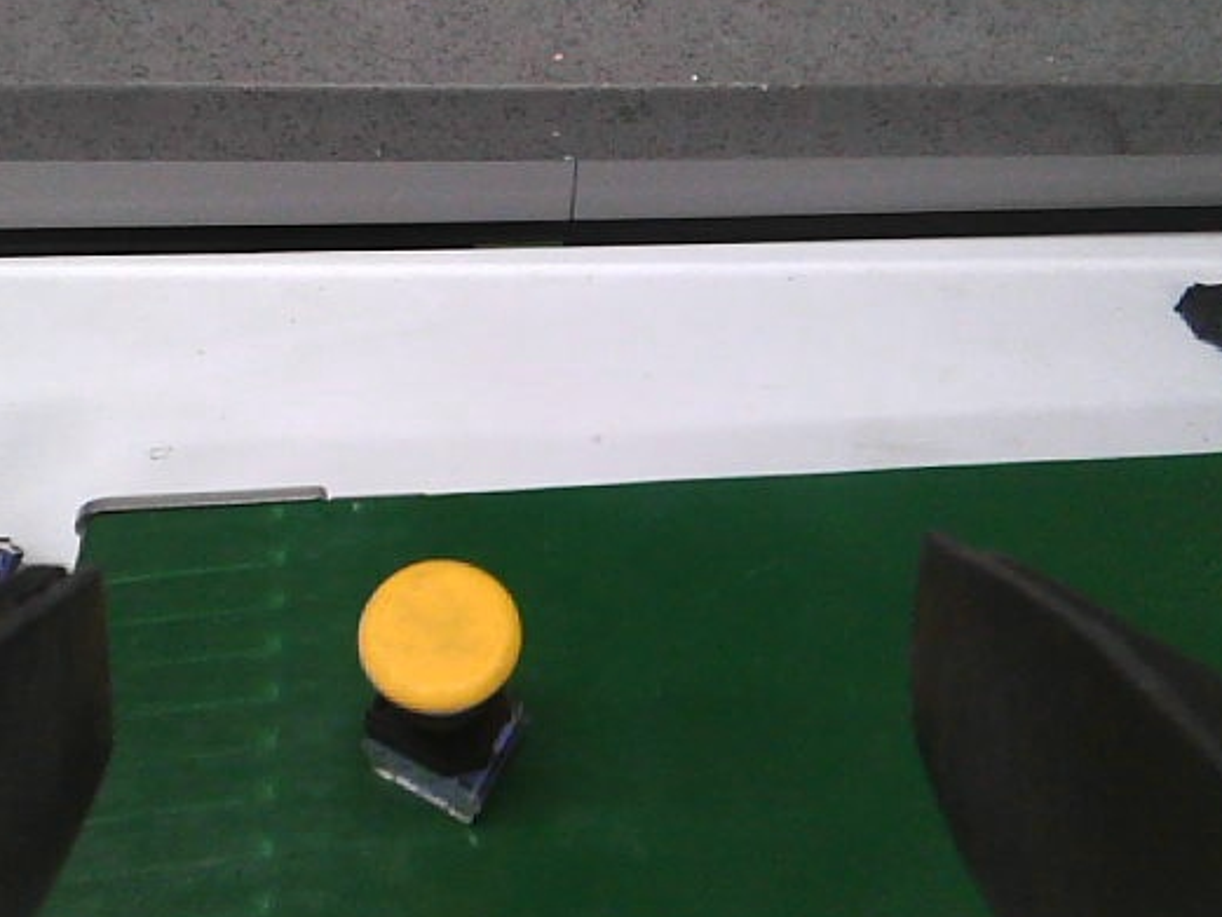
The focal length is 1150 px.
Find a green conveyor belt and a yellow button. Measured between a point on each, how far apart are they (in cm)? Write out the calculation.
Green conveyor belt: at (711, 800), depth ≈ 31.7 cm
Yellow button: at (442, 625), depth ≈ 27.8 cm
Difference in the image plane ≈ 9.1 cm
Depth difference = 31.7 - 27.8 = 3.9 cm
Straight-line distance = √(difference in the image plane² + depth difference²) = √(9.1² + 3.9²) = 9.9 cm
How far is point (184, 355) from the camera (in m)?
0.51
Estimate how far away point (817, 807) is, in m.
0.32
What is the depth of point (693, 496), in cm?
38.0
